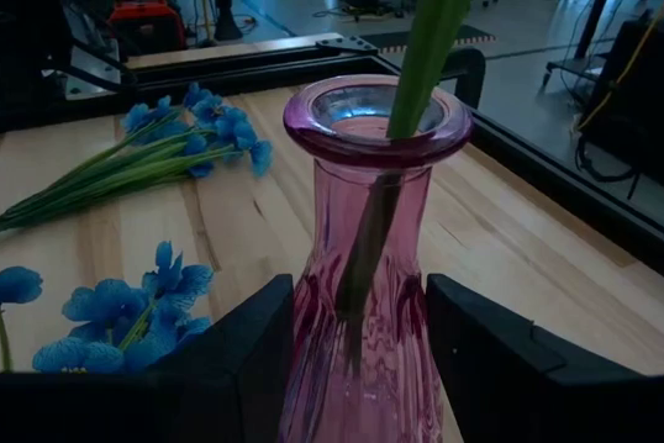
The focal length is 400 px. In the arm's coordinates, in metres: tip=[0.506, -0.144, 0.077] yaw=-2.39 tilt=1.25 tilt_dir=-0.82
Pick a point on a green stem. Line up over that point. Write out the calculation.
Green stem: at (415, 73)
Where the gripper would land: (364, 290)
Error right in the picture ≈ 0.006 m
Error up in the picture ≈ 0.000 m
Picture right, in the arm's axes = (cos(yaw), sin(yaw)) = (cos(-2.39), sin(-2.39)) = (-0.731, -0.683)
Picture up, in the arm's axes = (-sin(yaw), cos(yaw)) = (0.683, -0.731)
Move = error right · picture right + error up · picture up = 0.006 · (-0.731, -0.683) + 0.000 · (0.683, -0.731) = (-0.004, -0.004) m
Target = tip + move = (0.506, -0.144) + (-0.004, -0.004) = (0.502, -0.148) m
Length of the move = √((-0.004)² + (-0.004)²) = 0.006 m
Lined up before the move (within 0.02 m)? 0.006 < 0.02, so yes
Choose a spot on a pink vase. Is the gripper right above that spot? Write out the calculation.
Pink vase: at (374, 246)
Where the gripper would land: (364, 290)
Error right in the picture ≈ 0.000 m
Error up in the picture ≈ -0.010 m (as if seen from straight overhead; perspective puts the point's pixel above the landing spot)
Picture right, in the arm's axes = (cos(yaw), sin(yaw)) = (cos(-2.39), sin(-2.39)) = (-0.731, -0.683)
Picture up, in the arm's axes = (-sin(yaw), cos(yaw)) = (0.683, -0.731)
Move = error right · picture right + error up · picture up = 0.000 · (-0.731, -0.683) + (-0.010) · (0.683, -0.731) = (-0.007, 0.007) m
Target = tip + move = (0.506, -0.144) + (-0.007, 0.007) = (0.499, -0.137) m
Length of the move = √((-0.007)² + 0.007²) = 0.010 m
Lined up (within 0.02 m)? 0.010 < 0.02, so yes
